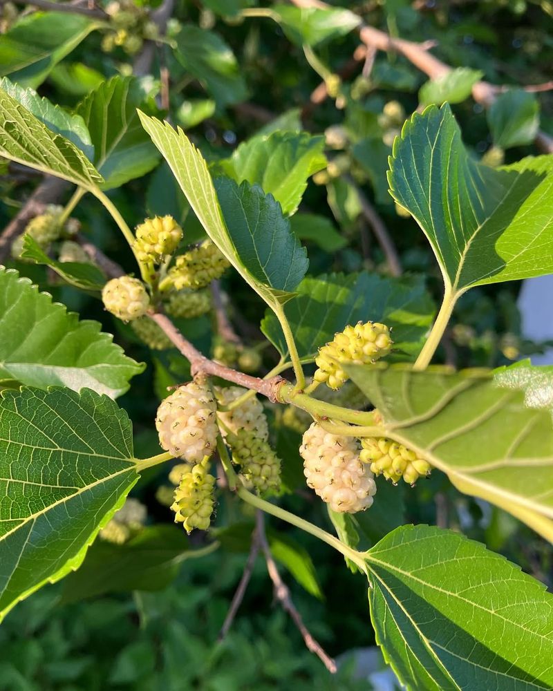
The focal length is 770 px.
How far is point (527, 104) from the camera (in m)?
0.35
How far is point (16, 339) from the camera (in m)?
0.18
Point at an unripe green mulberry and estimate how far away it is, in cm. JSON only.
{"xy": [336, 470], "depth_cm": 15.8}
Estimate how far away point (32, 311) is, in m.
0.19
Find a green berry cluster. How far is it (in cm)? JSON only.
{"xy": [352, 351], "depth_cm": 15.6}
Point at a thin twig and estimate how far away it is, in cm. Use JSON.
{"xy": [287, 599], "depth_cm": 24.8}
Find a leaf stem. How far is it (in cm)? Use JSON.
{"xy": [303, 526], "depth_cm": 17.0}
